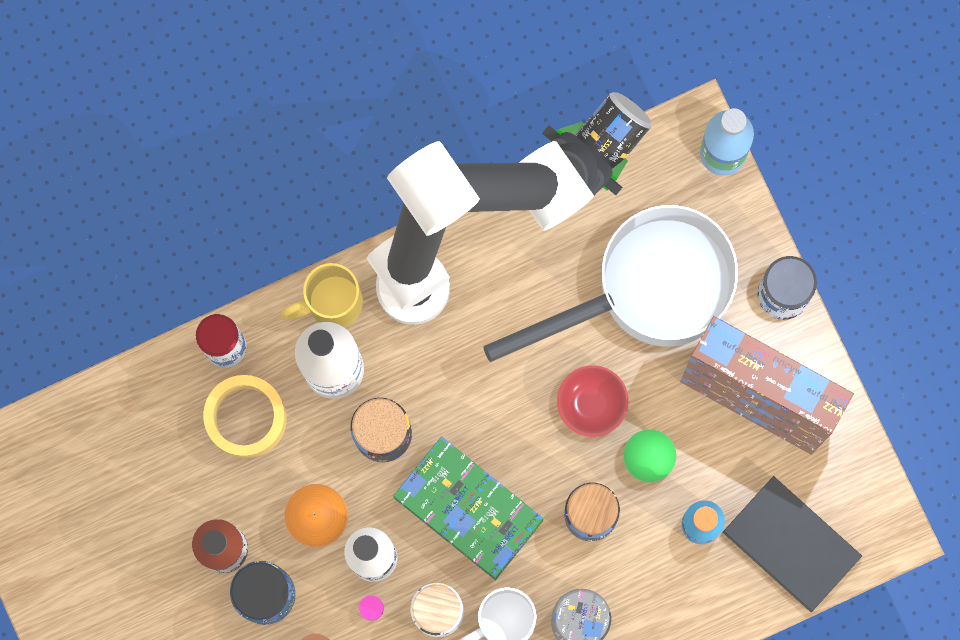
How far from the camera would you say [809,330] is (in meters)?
4.478

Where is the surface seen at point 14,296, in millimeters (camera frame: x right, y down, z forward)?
(-679, -34, 5143)

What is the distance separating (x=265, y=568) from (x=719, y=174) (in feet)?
2.518

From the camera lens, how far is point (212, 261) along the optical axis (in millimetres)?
5145

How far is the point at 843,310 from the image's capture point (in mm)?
5125

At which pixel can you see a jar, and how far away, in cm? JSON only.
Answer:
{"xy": [581, 616], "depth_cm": 428.8}

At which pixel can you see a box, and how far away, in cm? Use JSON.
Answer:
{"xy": [468, 508], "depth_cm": 439.5}

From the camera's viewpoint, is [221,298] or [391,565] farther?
[221,298]

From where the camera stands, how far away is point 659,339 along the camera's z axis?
14.400 ft

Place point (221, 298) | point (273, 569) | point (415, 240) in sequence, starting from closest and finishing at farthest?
1. point (415, 240)
2. point (273, 569)
3. point (221, 298)

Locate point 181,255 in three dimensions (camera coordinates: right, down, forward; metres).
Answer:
(-0.436, -0.094, 5.147)

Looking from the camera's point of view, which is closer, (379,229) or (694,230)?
(694,230)

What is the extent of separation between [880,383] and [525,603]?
893mm

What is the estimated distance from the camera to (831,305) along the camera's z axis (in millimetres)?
5126

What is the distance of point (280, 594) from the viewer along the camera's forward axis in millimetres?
4343

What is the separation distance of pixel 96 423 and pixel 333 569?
0.354 metres

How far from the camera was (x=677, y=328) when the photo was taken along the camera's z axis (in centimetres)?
447.7

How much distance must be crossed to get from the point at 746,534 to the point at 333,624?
53.1cm

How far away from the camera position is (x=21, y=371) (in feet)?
16.829
